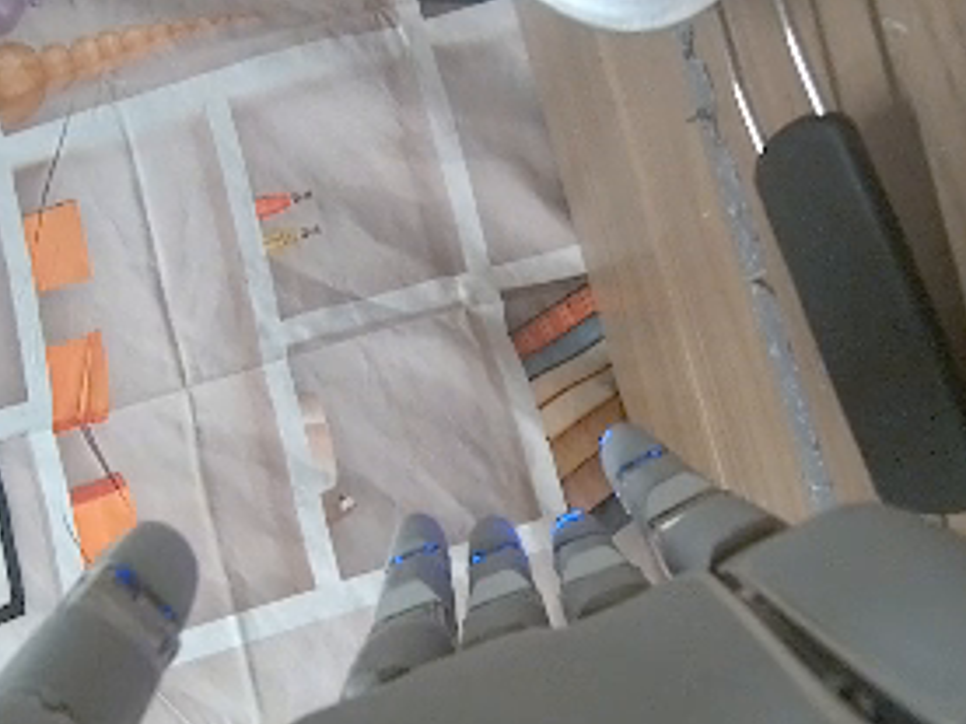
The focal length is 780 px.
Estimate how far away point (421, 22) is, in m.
0.560
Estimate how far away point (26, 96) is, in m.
0.557
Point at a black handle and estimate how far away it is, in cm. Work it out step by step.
Location: (876, 302)
Endpoints: (818, 344), (928, 299)
Size in the image = sqrt((928 - 818)**2 + (344 - 299)**2) = 119 px
True size ~ 2.6 cm
Depth = focal length * true size / size in the image = 780 * 2.6 / 119 = 17.0 cm
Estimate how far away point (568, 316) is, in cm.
53.4
